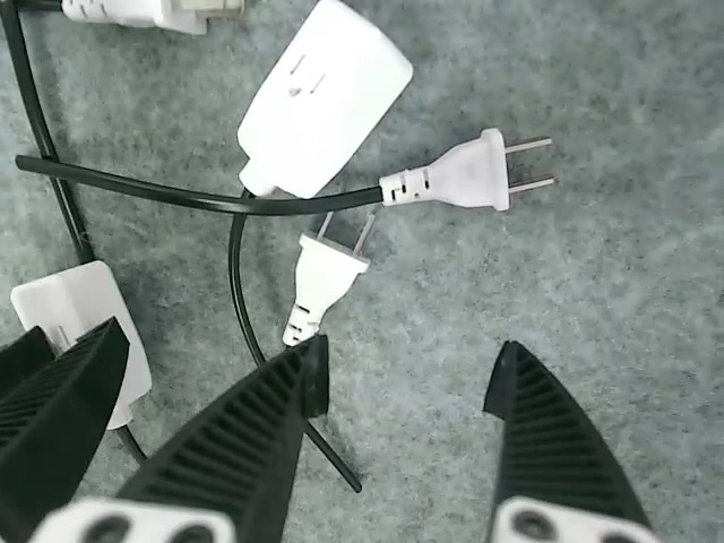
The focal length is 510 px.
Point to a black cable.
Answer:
[170,196]

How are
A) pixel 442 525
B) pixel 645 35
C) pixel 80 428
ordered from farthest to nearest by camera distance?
pixel 442 525 > pixel 645 35 > pixel 80 428

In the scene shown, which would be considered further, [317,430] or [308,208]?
[317,430]

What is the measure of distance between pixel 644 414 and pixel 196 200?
172mm

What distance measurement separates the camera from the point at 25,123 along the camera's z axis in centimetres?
17.2

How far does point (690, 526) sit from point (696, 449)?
3.5cm

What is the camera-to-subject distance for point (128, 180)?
0.160 meters

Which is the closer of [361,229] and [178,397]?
[361,229]

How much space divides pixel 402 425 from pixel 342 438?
0.95 inches

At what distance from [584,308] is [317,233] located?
0.096 metres

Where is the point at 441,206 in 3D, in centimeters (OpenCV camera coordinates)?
(2.3, -2.2, 17.1)

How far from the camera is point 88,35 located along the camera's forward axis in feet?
0.537

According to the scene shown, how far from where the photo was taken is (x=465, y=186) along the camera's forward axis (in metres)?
0.158

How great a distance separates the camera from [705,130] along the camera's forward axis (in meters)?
0.160

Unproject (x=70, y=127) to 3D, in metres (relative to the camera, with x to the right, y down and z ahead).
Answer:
(-0.101, -0.049, 0.172)

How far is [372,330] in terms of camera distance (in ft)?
0.608

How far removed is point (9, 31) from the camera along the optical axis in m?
0.155

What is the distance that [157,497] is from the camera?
0.078 meters

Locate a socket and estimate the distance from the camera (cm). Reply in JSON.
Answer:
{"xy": [324, 96], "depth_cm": 13.7}
